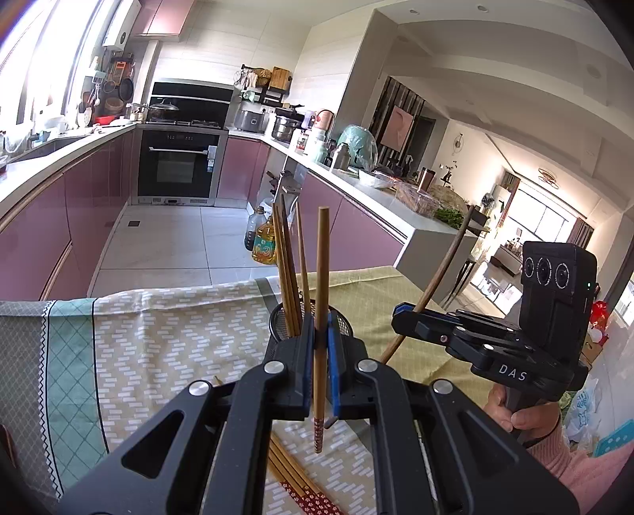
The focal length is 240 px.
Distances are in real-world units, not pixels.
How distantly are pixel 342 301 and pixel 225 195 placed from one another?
7.154ft

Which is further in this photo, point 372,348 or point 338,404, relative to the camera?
point 372,348

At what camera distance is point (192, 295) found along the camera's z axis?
1.043 feet

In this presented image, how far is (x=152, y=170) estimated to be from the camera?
1741mm

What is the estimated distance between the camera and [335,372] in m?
0.077

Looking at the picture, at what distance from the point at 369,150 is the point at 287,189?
2.149 feet

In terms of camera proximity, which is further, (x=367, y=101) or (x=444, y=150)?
(x=444, y=150)

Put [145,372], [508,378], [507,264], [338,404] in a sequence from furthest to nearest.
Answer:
[507,264] → [145,372] → [508,378] → [338,404]

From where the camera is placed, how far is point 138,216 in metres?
1.685

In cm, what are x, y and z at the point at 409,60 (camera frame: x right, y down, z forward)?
(109.9, -236.9, 208.4)

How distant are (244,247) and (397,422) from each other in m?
1.900

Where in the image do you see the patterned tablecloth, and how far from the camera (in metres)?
[166, 336], 0.258 metres

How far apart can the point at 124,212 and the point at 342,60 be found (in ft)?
7.470

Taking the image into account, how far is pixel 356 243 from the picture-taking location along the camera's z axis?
1016mm

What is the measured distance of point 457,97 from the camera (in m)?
2.708

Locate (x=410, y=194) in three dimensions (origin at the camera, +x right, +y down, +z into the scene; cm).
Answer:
(40.0, -27.2, 99.0)

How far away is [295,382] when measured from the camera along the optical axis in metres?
0.074

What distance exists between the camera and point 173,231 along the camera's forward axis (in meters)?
1.694
